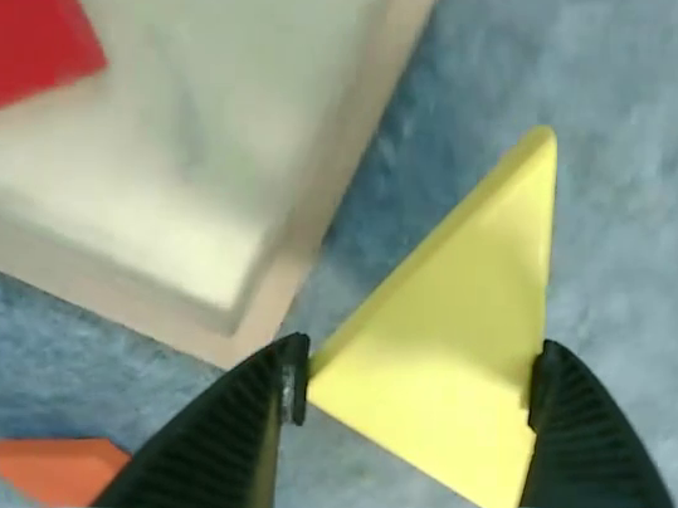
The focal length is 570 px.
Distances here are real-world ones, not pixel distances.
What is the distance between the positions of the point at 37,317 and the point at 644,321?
6.61 inches

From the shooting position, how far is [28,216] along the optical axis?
0.152m

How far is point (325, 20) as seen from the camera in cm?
13.3

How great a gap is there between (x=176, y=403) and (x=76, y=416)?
3.0 cm

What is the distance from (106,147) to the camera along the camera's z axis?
0.146 meters

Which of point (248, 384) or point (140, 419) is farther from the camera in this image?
point (140, 419)

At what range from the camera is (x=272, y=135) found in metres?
0.142

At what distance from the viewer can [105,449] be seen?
0.555ft

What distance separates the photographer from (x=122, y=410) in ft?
0.557

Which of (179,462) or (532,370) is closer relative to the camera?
(179,462)

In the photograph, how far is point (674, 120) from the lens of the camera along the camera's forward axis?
0.448ft

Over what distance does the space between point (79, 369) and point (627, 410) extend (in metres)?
0.158

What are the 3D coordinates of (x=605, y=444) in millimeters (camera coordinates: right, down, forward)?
(42, 30, 88)

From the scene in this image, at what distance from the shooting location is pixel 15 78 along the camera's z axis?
13.3 centimetres

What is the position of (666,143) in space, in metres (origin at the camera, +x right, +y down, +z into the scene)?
(0.082, -0.028, 0.138)

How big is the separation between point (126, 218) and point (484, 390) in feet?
0.326
